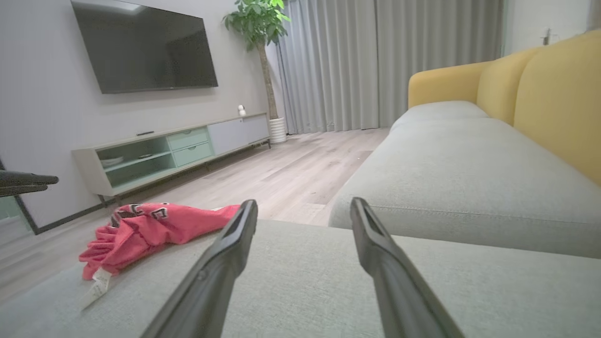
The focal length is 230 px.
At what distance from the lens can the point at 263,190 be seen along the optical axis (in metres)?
1.690

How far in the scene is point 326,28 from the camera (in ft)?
11.001

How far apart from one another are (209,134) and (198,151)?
0.671 ft

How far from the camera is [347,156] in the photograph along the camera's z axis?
7.321ft

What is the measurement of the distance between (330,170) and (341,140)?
4.026ft

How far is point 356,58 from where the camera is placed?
10.910 feet

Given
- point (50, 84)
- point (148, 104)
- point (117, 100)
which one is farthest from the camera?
point (148, 104)

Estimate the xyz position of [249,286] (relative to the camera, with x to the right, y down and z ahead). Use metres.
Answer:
(-0.061, 0.118, 0.275)

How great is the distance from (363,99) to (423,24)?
114.4cm

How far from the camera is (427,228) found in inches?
18.38

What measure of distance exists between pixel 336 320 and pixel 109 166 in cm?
211.0

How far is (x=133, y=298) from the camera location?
28.8 cm

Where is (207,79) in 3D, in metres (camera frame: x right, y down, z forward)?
(-1.057, -1.231, 2.612)

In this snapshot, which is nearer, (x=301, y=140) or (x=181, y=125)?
(x=181, y=125)

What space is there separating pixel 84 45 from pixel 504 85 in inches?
112.96

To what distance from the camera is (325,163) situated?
6.975ft

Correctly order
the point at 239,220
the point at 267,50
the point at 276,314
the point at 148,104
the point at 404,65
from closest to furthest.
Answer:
the point at 239,220 < the point at 276,314 < the point at 148,104 < the point at 404,65 < the point at 267,50

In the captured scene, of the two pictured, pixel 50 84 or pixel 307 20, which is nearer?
pixel 50 84

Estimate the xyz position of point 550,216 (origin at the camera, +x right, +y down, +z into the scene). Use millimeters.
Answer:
(435, 50, 382)

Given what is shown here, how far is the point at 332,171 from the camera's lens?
1.874m

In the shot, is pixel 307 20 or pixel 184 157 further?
pixel 307 20

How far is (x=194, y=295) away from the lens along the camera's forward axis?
0.207 feet

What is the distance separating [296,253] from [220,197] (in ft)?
4.943
